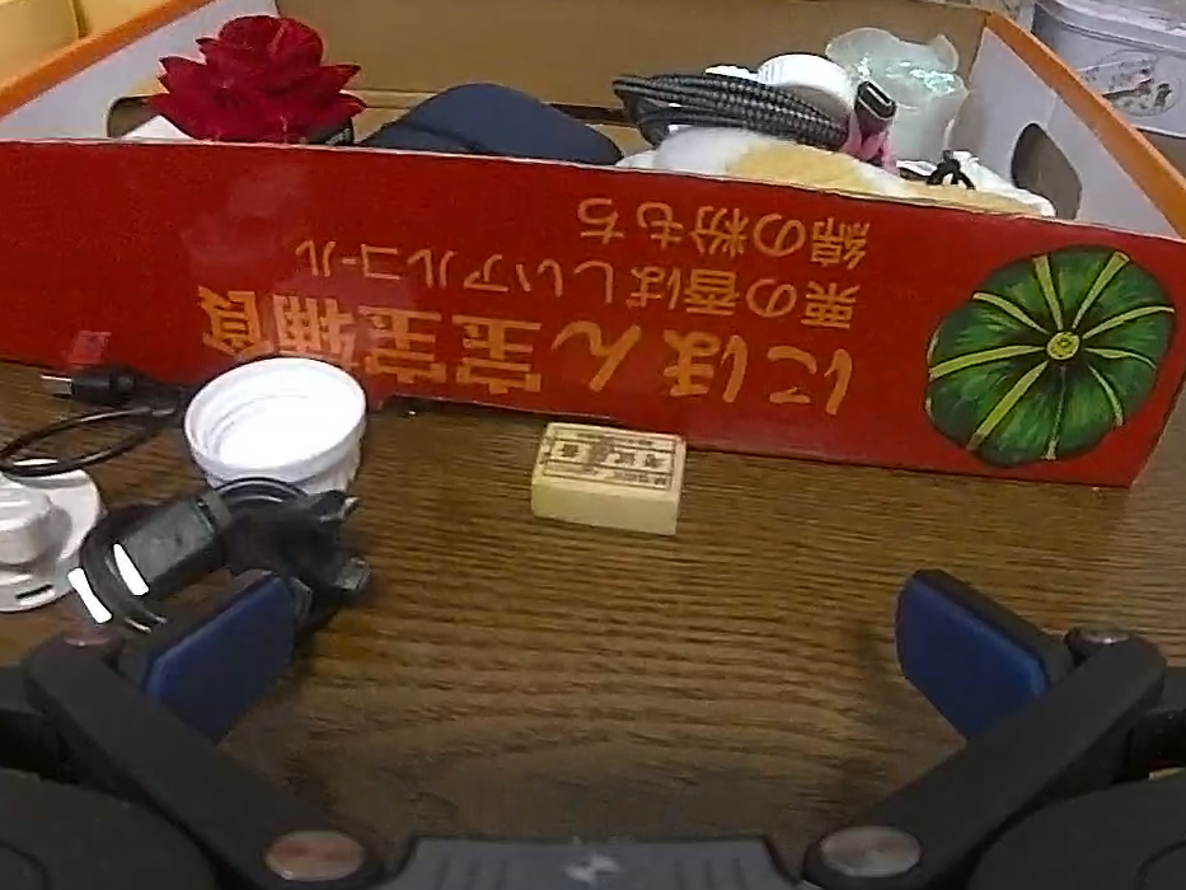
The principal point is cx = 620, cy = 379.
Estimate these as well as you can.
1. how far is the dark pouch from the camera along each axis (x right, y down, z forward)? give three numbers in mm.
(-33, -71, 292)
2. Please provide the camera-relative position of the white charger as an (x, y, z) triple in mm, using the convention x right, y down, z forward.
(-116, 37, 157)
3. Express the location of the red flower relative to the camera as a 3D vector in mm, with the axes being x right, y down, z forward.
(-91, -71, 236)
